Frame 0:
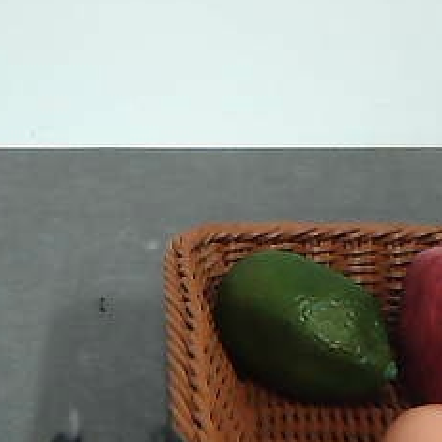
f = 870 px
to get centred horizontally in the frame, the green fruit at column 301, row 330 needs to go left.
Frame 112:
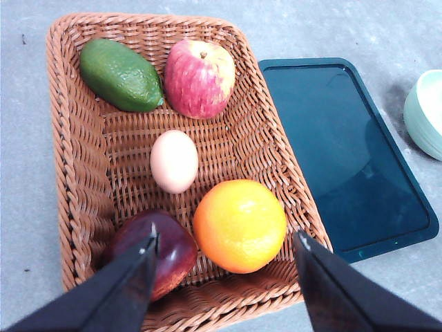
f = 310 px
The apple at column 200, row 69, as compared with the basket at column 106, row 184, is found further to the right in the image.
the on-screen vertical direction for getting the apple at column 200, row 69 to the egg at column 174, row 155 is down
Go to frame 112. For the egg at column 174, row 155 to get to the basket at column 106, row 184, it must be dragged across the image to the left.
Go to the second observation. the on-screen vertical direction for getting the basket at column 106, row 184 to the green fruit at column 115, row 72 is up
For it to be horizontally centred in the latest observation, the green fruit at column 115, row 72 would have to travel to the right.
